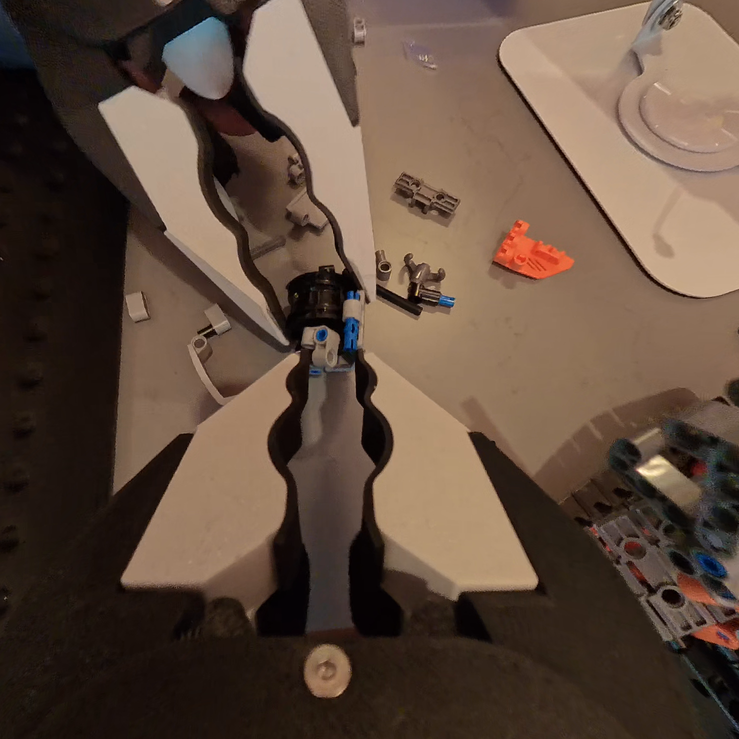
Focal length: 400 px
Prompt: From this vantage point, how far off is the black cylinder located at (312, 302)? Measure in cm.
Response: roughly 16.2 centimeters

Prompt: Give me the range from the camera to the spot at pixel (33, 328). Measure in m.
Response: roughly 0.167 meters

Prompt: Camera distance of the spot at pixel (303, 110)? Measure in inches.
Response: roughly 5.4 inches

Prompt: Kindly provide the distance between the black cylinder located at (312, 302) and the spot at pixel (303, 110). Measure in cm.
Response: roughly 6.4 centimeters

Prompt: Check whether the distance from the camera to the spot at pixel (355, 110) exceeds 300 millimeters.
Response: no

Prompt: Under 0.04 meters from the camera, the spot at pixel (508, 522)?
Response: no

